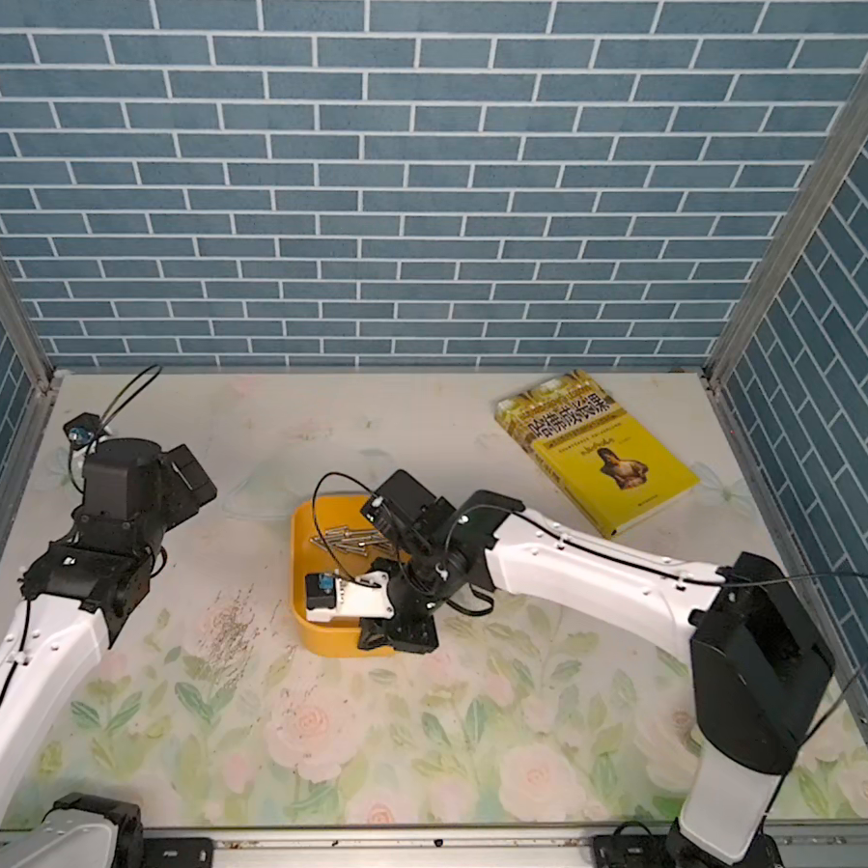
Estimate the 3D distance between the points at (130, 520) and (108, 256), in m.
0.634
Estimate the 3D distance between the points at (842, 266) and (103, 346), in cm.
113.7
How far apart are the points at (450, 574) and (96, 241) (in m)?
0.768
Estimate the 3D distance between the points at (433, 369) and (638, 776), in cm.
69.5
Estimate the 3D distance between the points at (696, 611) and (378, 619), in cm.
33.5
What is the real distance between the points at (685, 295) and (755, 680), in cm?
84.1
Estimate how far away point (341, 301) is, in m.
1.159
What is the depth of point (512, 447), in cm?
113.2
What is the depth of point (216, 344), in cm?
123.3
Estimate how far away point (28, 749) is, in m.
0.475
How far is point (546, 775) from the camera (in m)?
0.825
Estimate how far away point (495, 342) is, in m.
1.227
